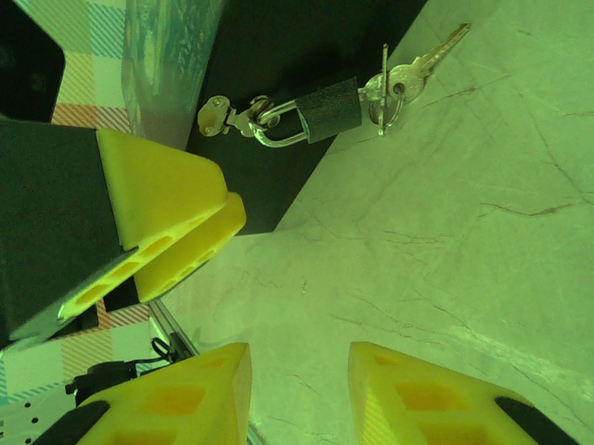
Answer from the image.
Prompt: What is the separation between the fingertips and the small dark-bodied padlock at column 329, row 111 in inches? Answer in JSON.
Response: {"estimate_in": 4.2}

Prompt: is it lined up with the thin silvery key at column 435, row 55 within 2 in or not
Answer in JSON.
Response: {"estimate": false}

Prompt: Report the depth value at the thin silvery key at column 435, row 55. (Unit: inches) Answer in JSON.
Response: {"estimate_in": 5.9}

